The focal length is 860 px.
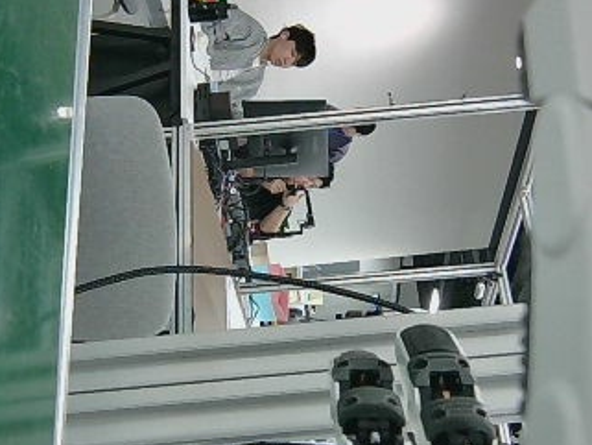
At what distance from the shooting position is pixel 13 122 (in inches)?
12.19

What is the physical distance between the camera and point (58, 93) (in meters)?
0.374

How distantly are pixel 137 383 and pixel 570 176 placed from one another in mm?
440

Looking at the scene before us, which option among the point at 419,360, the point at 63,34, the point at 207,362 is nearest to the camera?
the point at 419,360

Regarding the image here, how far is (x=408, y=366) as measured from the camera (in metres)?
0.256

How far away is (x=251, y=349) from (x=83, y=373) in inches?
3.87

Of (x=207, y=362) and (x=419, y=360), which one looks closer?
(x=419, y=360)

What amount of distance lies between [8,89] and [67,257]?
0.287 feet

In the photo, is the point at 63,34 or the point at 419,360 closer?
the point at 419,360

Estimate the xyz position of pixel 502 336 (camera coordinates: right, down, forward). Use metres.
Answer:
(0.117, 0.065, 0.484)

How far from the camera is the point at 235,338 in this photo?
1.622 ft

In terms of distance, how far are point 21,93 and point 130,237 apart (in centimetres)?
122.1

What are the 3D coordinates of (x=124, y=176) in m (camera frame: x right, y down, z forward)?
(-0.306, -0.082, 1.528)

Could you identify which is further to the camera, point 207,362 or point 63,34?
point 207,362

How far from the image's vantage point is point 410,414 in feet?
0.813

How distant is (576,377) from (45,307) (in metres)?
0.287

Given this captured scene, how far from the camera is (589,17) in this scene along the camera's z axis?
77mm

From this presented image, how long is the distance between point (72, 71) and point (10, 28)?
0.291 ft

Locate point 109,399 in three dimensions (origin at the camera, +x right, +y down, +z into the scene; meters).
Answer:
(-0.106, 0.101, 0.482)

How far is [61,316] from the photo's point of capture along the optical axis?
354 millimetres

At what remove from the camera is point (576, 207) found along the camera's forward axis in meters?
0.072

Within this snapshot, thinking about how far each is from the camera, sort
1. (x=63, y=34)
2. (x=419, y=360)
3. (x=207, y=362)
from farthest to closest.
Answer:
(x=207, y=362)
(x=63, y=34)
(x=419, y=360)

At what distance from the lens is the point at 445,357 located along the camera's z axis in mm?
250
